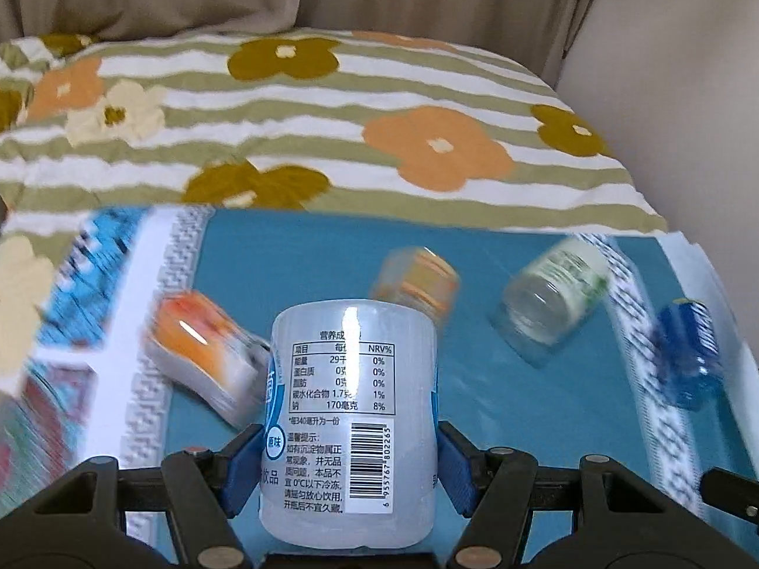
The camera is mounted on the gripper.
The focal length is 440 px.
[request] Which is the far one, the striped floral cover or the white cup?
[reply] striped floral cover
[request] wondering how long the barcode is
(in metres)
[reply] 0.022
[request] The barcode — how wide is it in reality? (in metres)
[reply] 0.011
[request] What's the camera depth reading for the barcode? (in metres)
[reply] 0.120
